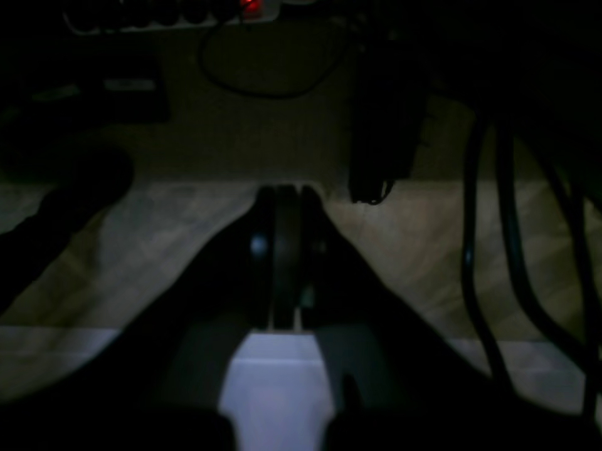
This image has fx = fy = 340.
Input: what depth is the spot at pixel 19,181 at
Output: about 26.6 in
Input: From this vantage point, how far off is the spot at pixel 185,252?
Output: about 31.2 in
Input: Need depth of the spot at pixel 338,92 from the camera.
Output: about 22.7 in
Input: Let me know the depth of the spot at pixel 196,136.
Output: about 24.7 in
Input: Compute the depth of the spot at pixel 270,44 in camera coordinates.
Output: about 21.1 in
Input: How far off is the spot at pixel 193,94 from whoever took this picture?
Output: about 22.9 in
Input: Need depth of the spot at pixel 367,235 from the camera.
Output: about 29.9 in
